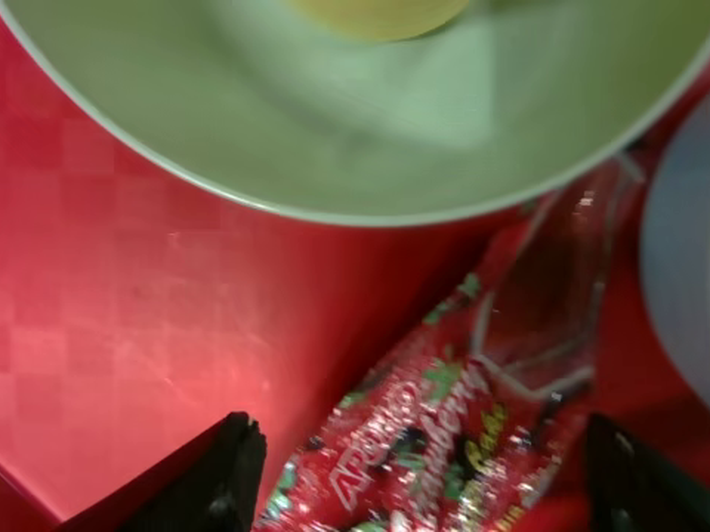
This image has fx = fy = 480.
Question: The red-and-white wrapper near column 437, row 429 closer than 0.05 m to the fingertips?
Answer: yes

